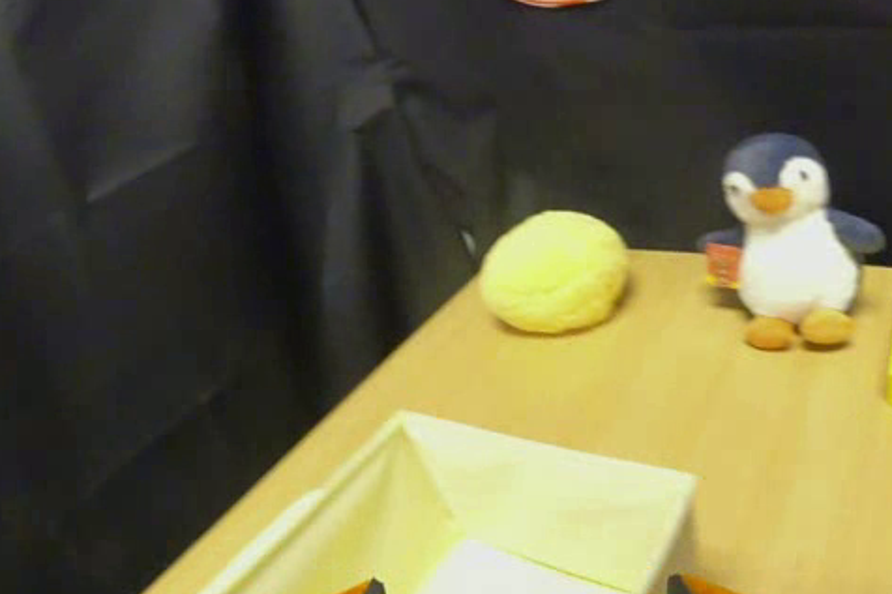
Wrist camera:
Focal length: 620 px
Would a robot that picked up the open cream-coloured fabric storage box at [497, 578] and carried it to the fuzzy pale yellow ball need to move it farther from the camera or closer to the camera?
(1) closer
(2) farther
2
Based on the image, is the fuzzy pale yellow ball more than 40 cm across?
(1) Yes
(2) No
2
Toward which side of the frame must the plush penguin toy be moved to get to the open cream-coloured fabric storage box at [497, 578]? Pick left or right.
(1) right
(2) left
2
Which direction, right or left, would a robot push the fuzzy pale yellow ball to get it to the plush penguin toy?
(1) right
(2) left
1
